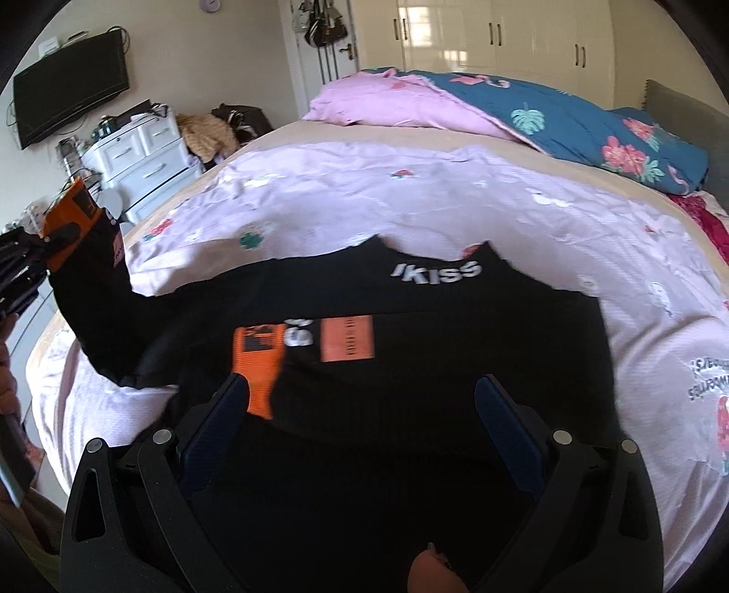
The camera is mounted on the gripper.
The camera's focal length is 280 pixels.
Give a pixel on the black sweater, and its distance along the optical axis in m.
x=456, y=365, 0.206 m
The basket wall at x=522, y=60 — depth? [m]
Not in this picture
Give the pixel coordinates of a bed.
x=410, y=205
